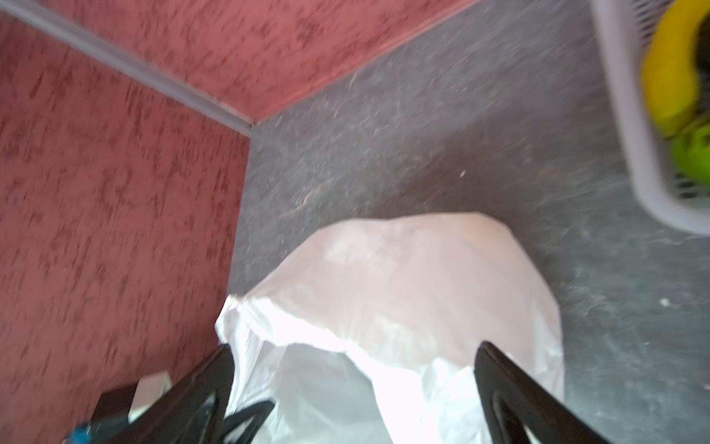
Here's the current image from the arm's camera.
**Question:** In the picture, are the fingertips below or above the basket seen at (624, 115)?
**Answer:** below

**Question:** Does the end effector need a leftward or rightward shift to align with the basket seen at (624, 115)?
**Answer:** right

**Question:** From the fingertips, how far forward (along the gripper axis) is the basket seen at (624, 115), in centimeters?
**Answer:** 14.9 cm

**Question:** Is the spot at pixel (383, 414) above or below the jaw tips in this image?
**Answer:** below

